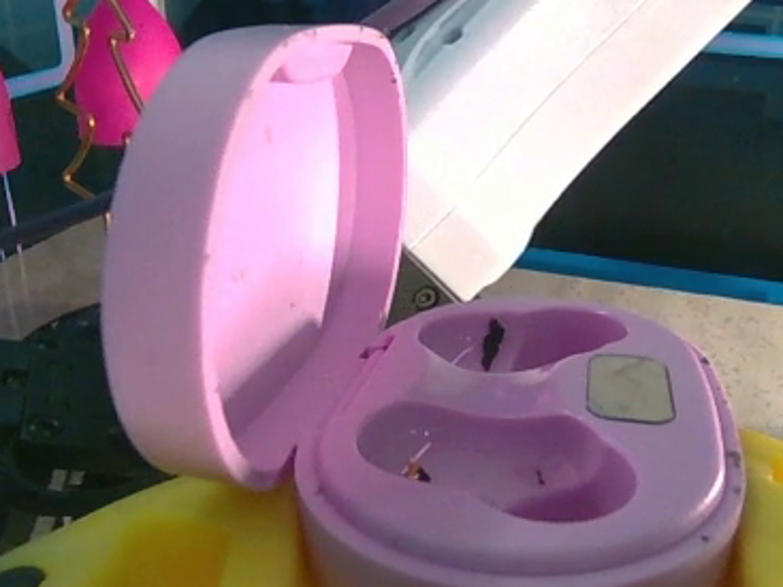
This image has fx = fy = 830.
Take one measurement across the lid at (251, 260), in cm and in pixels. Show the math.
Physical span ≈ 3.7 cm
Opposite edges: (234, 479), (271, 26)
Apparent span = √((271 − 234)² + (479 − 26)²) = 455 px
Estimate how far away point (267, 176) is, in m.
0.082
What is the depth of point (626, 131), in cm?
75.8
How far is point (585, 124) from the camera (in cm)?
21.1
